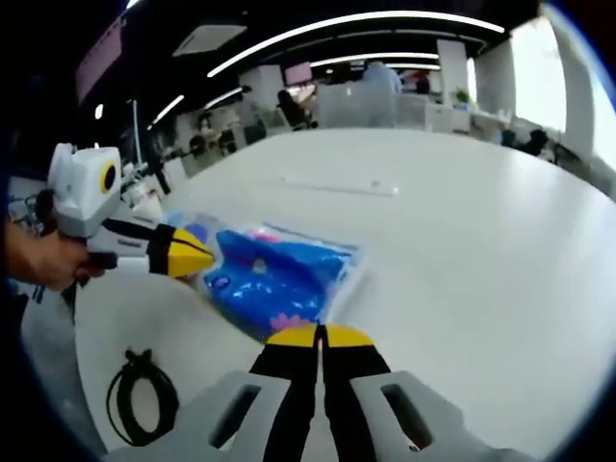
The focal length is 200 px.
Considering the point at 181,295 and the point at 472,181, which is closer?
the point at 181,295

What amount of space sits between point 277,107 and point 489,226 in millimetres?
2937

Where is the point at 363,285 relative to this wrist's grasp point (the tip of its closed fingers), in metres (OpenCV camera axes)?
(0.033, -0.006, 0.061)

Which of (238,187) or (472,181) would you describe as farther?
(238,187)

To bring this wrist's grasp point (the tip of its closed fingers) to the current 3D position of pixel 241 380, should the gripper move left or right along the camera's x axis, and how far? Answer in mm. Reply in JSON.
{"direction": "left", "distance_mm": 38}

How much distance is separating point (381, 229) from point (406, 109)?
185.2 cm

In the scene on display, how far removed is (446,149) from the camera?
1.547 feet

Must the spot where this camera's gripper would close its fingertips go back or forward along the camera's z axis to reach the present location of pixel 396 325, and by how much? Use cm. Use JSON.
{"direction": "forward", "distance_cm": 2.2}

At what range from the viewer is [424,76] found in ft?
11.266

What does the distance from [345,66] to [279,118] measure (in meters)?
1.390

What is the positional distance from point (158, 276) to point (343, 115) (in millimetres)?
1147

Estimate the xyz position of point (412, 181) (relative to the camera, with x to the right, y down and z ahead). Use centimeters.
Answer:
(17.5, -9.7, 33.7)

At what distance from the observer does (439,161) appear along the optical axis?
0.404 meters

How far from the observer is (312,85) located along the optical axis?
8.921 feet

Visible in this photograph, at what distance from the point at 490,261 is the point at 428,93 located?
5.706 metres

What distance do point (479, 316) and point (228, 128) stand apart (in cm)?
467.1

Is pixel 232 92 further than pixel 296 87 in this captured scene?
Yes

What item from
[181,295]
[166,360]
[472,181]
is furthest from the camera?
[472,181]

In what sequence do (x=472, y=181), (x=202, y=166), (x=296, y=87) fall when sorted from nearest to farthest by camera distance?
(x=472, y=181) < (x=296, y=87) < (x=202, y=166)

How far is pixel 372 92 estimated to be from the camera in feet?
2.907

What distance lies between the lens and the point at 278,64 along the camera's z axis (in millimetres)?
4037

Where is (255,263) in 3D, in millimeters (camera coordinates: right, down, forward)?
(-57, 27, 182)

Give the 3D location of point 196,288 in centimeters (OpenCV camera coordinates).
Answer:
(-15.1, 6.8, 21.8)

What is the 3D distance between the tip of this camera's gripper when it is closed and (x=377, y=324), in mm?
51

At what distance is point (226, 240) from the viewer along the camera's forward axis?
0.186m

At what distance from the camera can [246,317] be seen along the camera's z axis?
0.148 meters

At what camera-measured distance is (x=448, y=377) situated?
100 millimetres
